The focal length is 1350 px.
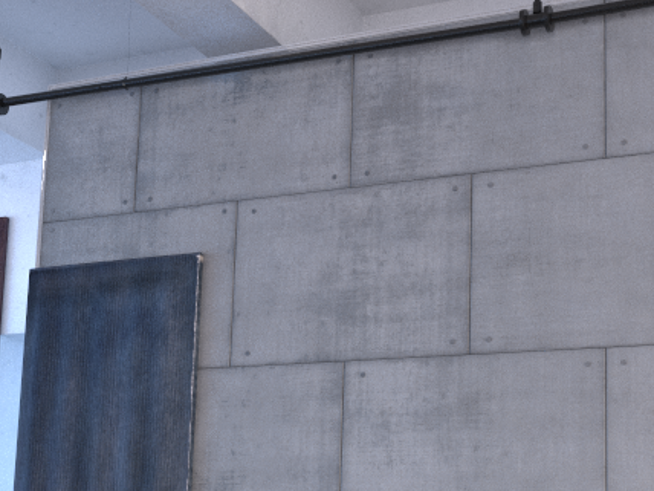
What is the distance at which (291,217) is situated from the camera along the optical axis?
5.47 metres

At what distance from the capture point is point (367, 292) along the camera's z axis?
5240mm

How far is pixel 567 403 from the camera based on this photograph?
481cm

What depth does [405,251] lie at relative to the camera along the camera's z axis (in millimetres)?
5221

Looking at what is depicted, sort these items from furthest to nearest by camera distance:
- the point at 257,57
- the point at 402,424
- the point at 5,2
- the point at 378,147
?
the point at 5,2, the point at 257,57, the point at 378,147, the point at 402,424

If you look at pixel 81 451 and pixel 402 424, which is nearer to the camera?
pixel 402 424

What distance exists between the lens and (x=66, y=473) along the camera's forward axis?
556 cm

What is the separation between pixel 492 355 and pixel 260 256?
1.08m

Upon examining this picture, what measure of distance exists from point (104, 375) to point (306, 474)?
3.35 ft

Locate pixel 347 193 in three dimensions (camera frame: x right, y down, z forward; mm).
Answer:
(79, -201, 5391)

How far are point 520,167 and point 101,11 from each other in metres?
2.65

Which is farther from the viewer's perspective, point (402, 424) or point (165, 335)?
point (165, 335)

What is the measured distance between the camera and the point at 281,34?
19.4 feet

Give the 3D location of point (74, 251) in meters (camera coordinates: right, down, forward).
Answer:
(-1.10, 0.03, 5.88)

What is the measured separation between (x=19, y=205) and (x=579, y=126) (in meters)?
3.53

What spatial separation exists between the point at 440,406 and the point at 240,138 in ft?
4.78

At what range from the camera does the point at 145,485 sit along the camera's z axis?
5381mm

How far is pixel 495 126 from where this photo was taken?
17.1 feet

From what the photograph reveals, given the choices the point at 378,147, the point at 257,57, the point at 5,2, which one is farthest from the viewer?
the point at 5,2

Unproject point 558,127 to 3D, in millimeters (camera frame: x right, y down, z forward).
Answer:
(848, -427, 5096)

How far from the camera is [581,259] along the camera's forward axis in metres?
4.93

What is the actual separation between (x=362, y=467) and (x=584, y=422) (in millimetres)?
849

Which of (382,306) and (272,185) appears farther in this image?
(272,185)
